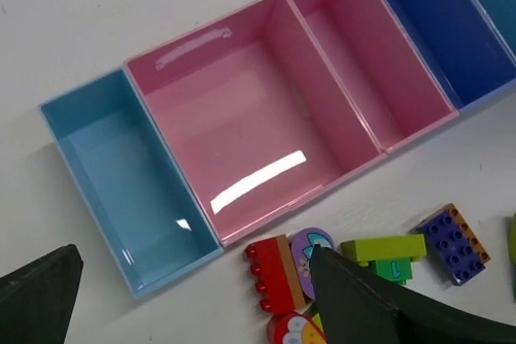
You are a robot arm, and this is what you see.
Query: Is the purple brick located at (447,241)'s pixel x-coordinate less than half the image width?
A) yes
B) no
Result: B) no
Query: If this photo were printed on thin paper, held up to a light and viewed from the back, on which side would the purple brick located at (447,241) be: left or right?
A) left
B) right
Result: A) left
